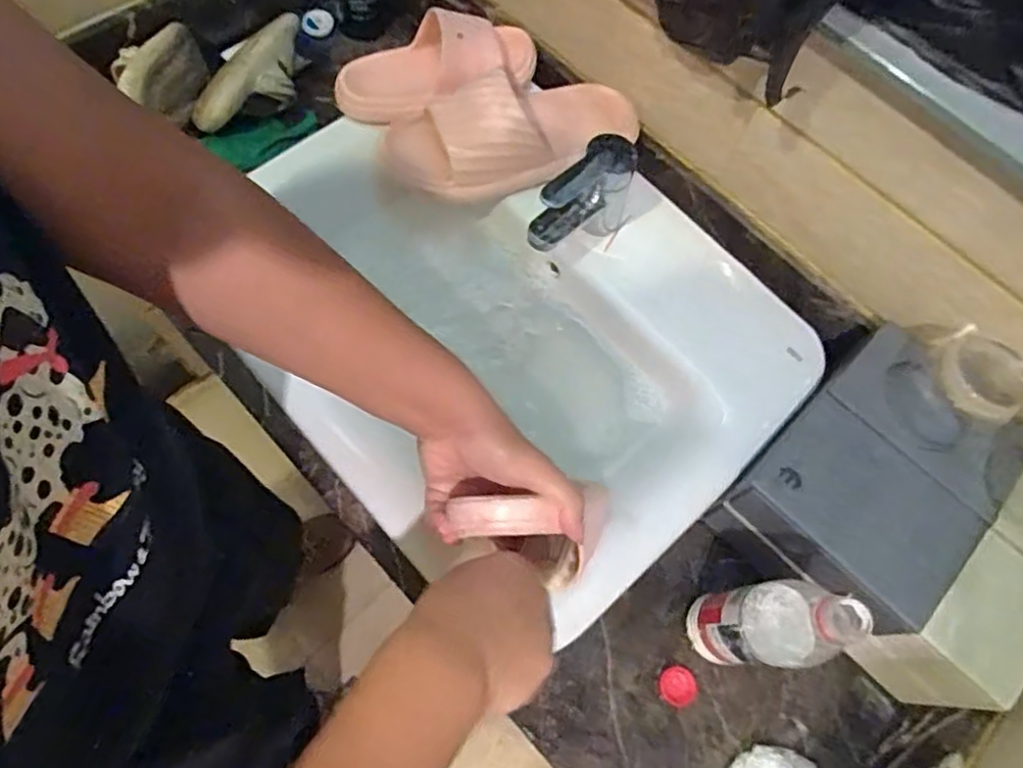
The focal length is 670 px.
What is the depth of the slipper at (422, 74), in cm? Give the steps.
Edges: (334, 93), (529, 36)
Physical size across the view ≈ 21.4 cm
Size in pixels = √((529 - 334)² + (93 - 36)²) = 203 px
Depth = focal length × physical size / size in pixels = 670 × 21.4 / 203 = 70.6 cm
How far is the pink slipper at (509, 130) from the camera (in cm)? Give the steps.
Edges: (397, 181), (606, 86)
Physical size across the view ≈ 23.1 cm
Size in pixels = √((606 - 397)² + (181 - 86)²) = 230 px
Depth = focal length × physical size / size in pixels = 670 × 23.1 / 230 = 67.3 cm
